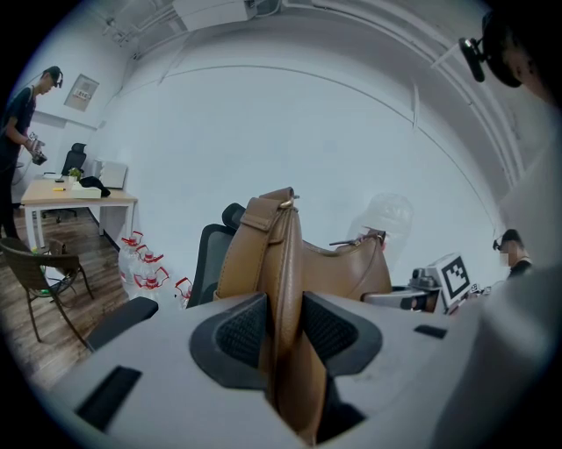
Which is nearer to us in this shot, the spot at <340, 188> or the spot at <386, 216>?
The spot at <386, 216>

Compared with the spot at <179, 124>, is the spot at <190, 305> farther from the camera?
Nope

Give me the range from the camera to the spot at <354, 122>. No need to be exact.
26 inches

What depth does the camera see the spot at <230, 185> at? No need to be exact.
30 inches

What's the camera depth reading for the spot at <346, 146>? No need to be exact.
27 inches

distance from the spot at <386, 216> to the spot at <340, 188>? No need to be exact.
12 inches

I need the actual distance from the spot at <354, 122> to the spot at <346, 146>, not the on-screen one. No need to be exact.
8 inches

